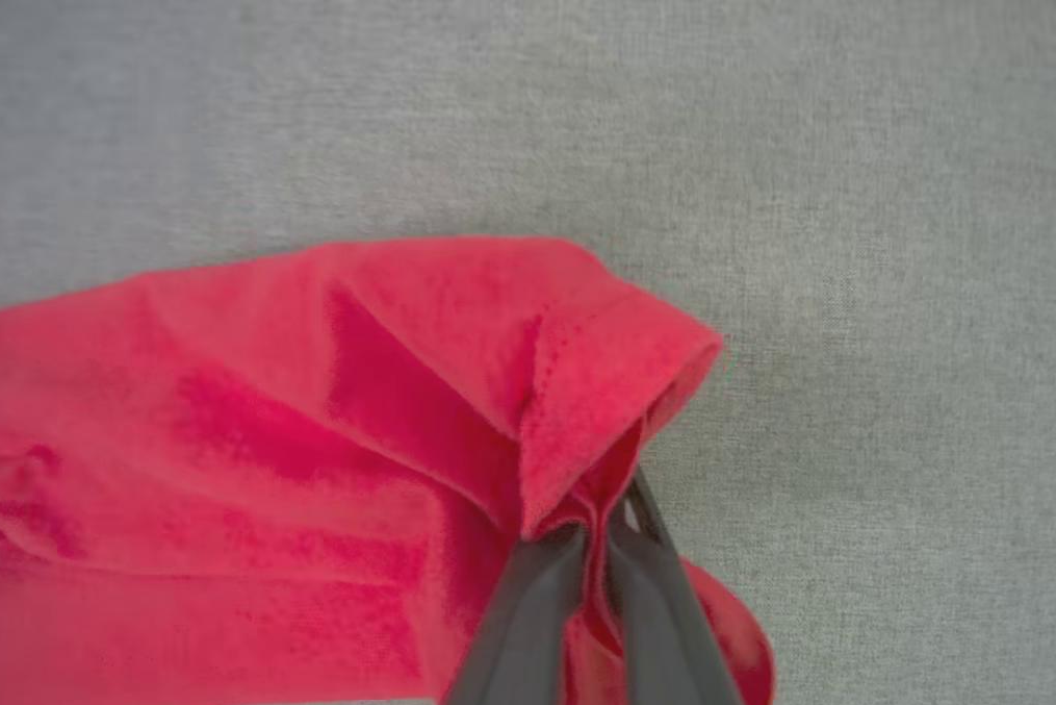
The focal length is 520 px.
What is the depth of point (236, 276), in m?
0.15
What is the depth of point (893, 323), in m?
0.16
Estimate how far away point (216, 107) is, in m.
0.16
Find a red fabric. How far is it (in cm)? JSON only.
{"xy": [237, 416], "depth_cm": 14.8}
